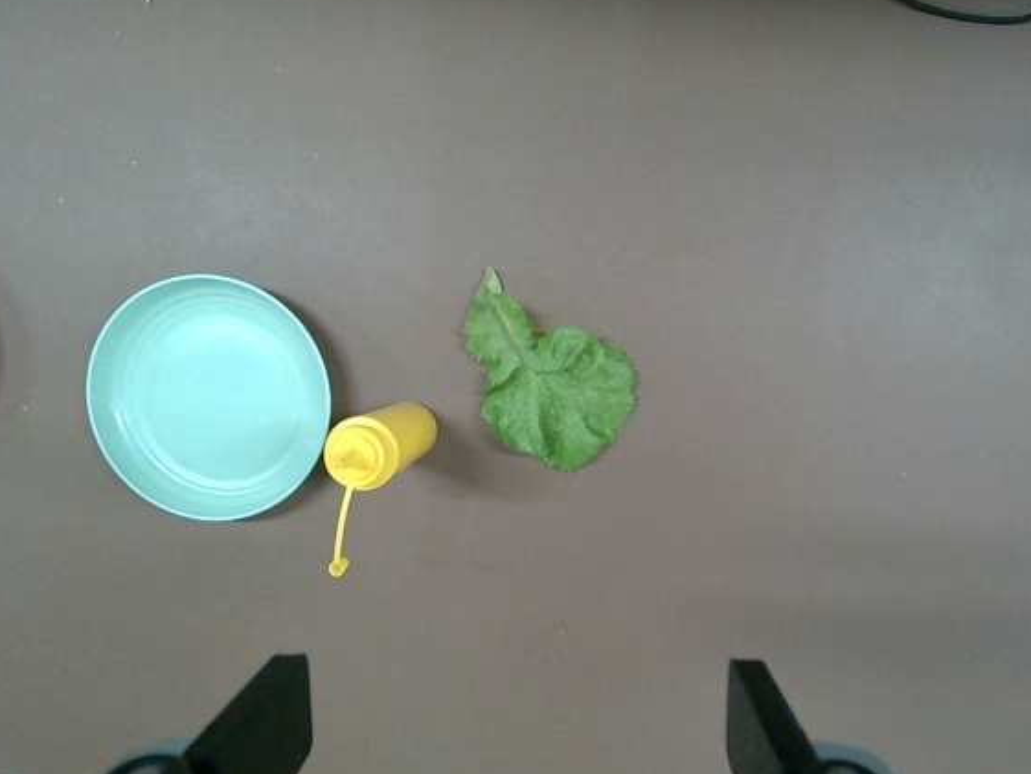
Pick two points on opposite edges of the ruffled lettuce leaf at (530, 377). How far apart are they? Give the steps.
Physical size ≈ 14.5 cm
Edge pixels: (465, 337), (618, 432)
Apparent size = √((618 − 465)² + (432 − 337)²) = 180 px
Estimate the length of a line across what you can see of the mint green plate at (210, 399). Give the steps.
Physical size ≈ 19.9 cm
Edge pixels: (167, 511), (248, 283)
Apparent size = √((248 − 167)² + (511 − 283)²) = 242 px
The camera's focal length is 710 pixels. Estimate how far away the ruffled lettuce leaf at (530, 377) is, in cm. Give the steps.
Depth = focal length × physical size / apparent size = 710 × 14.5 / 180 = 57.2 cm
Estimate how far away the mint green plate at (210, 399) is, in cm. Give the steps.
Depth = focal length × physical size / apparent size = 710 × 19.9 / 242 = 58.4 cm
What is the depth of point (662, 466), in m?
0.589
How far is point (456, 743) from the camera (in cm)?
62.2
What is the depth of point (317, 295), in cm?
57.9
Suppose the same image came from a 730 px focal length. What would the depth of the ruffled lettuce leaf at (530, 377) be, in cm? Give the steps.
Depth = focal length × physical size / apparent size = 730 × 14.5 / 180 = 58.8 cm
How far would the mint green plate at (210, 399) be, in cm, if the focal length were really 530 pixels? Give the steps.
Depth = focal length × physical size / apparent size = 530 × 19.9 / 242 = 43.6 cm
